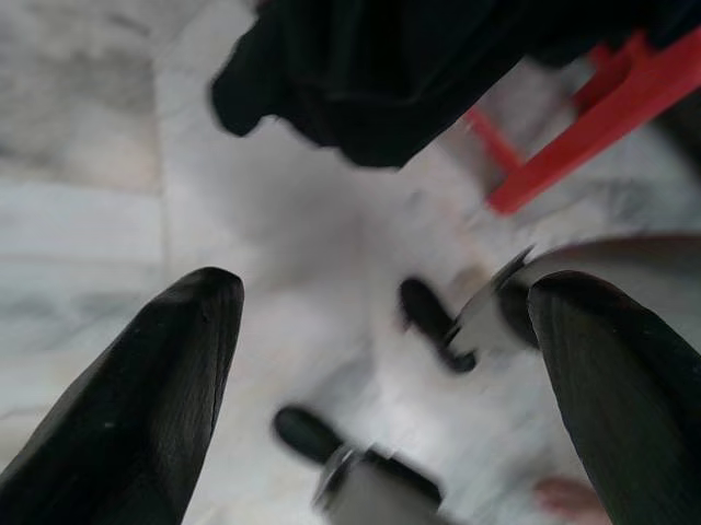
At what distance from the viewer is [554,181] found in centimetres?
72.1

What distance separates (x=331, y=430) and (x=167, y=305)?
2.099 ft

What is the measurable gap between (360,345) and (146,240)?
36.9 centimetres

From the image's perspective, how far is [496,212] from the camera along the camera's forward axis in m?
0.846

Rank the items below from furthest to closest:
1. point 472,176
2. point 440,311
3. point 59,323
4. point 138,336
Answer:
point 472,176 → point 440,311 → point 59,323 → point 138,336

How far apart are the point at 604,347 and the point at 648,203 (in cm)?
107.6

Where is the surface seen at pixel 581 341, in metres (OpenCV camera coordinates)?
(0.042, 0.015, 0.082)

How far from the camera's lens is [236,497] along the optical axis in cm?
63.5

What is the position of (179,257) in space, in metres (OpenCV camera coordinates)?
(-0.270, -0.009, 0.673)

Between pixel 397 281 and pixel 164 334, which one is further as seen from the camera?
pixel 397 281

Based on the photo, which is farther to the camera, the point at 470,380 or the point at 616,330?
the point at 470,380

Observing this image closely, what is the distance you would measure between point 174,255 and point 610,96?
654mm

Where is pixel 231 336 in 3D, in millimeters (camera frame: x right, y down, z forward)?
(-28, 16, 98)

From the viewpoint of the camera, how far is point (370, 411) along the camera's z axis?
2.295ft

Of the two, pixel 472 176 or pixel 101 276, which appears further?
pixel 472 176

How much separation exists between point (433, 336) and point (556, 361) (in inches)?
24.81

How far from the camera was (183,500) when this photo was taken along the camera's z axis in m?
0.071

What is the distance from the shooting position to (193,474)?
75 millimetres

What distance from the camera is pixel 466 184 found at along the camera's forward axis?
2.760ft

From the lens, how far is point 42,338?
0.606 meters

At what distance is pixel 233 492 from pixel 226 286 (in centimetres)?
65.3

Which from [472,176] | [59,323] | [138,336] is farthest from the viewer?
[472,176]

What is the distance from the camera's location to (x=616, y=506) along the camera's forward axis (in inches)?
2.90
